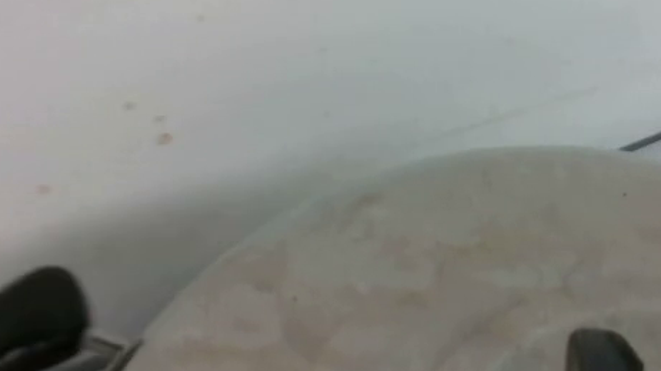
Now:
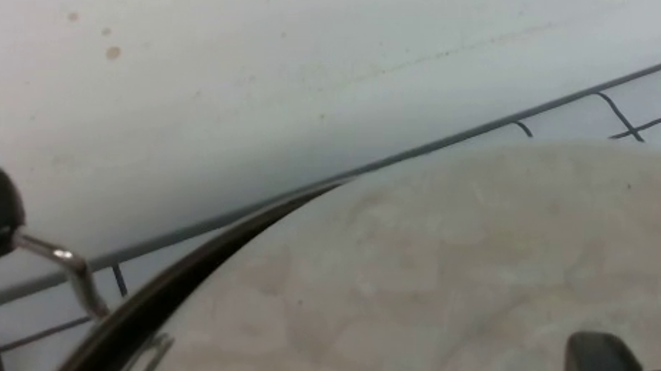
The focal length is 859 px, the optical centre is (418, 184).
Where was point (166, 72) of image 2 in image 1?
[211, 153]
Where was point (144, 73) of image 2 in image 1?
[190, 155]
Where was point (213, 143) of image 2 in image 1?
[251, 220]
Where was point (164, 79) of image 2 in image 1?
[209, 160]
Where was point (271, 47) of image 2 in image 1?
[312, 125]
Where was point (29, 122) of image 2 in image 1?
[76, 207]
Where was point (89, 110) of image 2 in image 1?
[135, 194]
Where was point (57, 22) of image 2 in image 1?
[111, 109]
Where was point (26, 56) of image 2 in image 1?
[78, 144]
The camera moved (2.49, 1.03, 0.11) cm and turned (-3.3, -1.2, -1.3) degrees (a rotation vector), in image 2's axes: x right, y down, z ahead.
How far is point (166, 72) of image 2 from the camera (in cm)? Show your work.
Match in image 1: (211, 153)
Lens distortion: small
Corrected for the turn = (211, 153) rotated by (3.3, 1.2, 1.3) degrees = (230, 99)
Parallax in x = 230 - 166 = 64 px
Pixels from centre = 230 - 418 = -188 px
Depth = (focal length * move right - pixels from centre * move ahead) / parallax = (859 * 2.49 - (-188) * 0.11) / 64 = (2138.91 - (-20.68)) / 64 = 2159.59 / 64 = 33.7 cm
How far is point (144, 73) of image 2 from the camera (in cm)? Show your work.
Match in image 1: (190, 155)
Lens distortion: small
Corrected for the turn = (190, 155) rotated by (3.3, 1.2, 1.3) degrees = (210, 101)
Parallax in x = 210 - 144 = 66 px
Pixels from centre = 210 - 418 = -208 px
Depth = (focal length * move right - pixels from centre * move ahead) / parallax = (859 * 2.49 - (-208) * 0.11) / 66 = (2138.91 - (-22.88)) / 66 = 2161.79 / 66 = 32.8 cm
